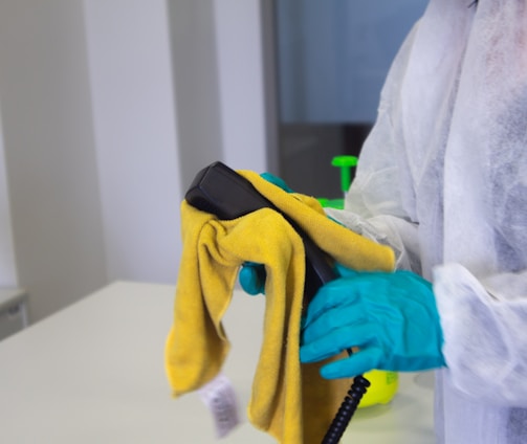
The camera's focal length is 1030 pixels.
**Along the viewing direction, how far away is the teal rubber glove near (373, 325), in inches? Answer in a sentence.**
The depth of the teal rubber glove near (373, 325) is 39 in.

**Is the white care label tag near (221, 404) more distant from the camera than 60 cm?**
Yes

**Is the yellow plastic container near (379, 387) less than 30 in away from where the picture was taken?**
No

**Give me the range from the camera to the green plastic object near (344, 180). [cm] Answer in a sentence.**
The depth of the green plastic object near (344, 180) is 155 cm.

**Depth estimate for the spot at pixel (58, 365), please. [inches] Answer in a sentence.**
Along the camera's viewing axis, the spot at pixel (58, 365) is 60 in out.

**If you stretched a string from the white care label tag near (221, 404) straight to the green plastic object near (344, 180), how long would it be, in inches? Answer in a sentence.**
The segment joining the white care label tag near (221, 404) and the green plastic object near (344, 180) has a length of 22 in.

